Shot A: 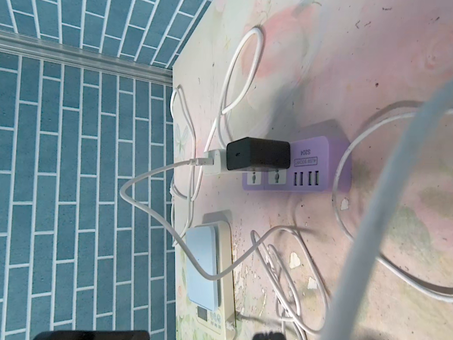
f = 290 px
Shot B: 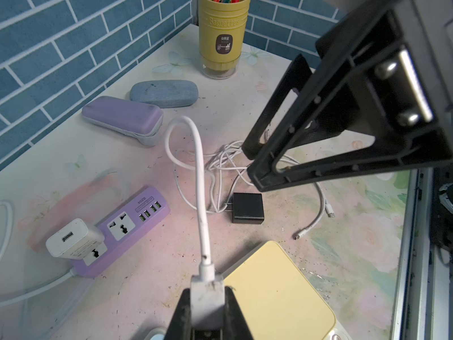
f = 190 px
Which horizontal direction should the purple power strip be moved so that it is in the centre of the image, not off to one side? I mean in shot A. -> left
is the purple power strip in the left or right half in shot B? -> left
